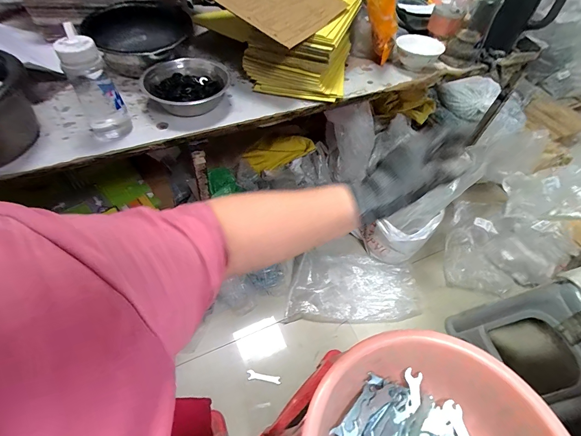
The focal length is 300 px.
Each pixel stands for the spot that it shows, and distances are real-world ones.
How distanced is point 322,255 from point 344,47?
0.80 m

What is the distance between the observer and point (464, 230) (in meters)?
1.41

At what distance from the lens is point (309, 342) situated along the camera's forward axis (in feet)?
3.60

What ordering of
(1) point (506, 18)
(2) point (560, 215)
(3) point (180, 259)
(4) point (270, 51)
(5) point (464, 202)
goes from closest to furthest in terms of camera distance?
1. (3) point (180, 259)
2. (4) point (270, 51)
3. (1) point (506, 18)
4. (2) point (560, 215)
5. (5) point (464, 202)

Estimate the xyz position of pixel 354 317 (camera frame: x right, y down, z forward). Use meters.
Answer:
(0.239, 0.375, 1.142)

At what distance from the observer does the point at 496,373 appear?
1.546 ft

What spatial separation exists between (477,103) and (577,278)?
1161 mm

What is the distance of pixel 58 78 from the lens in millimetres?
686

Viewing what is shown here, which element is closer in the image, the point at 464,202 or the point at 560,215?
the point at 560,215

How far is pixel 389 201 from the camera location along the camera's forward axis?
31.4 cm

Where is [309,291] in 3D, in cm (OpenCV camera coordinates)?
(7.1, 28.1, 117.1)

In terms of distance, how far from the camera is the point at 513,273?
133.7cm

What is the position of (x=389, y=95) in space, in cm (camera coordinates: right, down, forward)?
(48.0, -59.3, 147.7)

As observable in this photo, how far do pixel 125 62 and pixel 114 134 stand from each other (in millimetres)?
204

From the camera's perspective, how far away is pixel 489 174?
140.8cm

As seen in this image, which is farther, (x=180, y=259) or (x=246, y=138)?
(x=246, y=138)

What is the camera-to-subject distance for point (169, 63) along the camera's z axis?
0.69m

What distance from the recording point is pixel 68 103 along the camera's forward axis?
64.8cm

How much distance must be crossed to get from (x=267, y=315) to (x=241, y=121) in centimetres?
74.5

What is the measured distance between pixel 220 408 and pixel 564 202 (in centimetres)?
141.6

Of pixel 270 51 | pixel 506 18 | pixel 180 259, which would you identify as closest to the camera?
pixel 180 259

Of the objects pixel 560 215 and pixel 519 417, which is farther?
pixel 560 215

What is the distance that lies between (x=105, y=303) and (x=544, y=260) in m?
1.61
